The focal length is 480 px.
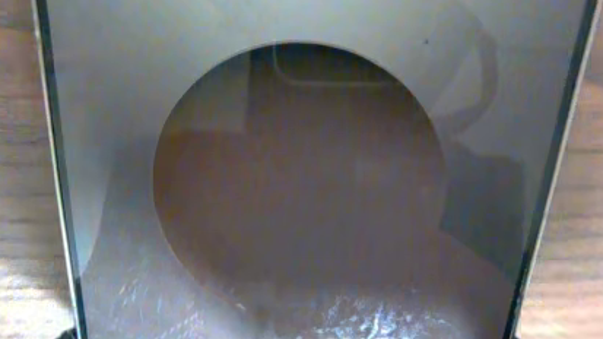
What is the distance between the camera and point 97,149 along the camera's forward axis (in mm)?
79

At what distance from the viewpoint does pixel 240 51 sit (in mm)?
76

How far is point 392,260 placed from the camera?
8.4 centimetres

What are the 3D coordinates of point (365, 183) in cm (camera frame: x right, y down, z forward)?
(1.1, 0.2, 8.1)

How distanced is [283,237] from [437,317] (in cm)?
3.2

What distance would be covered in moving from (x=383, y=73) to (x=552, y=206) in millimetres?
51

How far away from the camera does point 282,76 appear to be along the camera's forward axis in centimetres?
7.7

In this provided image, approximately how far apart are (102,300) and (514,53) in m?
0.082

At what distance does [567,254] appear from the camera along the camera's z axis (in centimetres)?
10.4

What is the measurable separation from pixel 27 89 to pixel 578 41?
0.095 m

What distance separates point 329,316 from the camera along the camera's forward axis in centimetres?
8.6

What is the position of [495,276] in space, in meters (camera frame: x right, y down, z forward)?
(0.035, 0.020, 0.086)

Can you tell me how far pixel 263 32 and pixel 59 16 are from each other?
0.104ft

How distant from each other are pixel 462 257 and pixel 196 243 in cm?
4.7

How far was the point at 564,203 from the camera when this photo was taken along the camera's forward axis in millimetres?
100

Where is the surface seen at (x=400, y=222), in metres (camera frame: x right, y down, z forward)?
(0.017, 0.009, 0.082)

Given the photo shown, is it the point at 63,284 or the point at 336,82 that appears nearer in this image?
the point at 336,82

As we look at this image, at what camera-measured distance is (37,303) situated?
0.324 feet

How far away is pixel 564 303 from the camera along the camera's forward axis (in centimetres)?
10.9
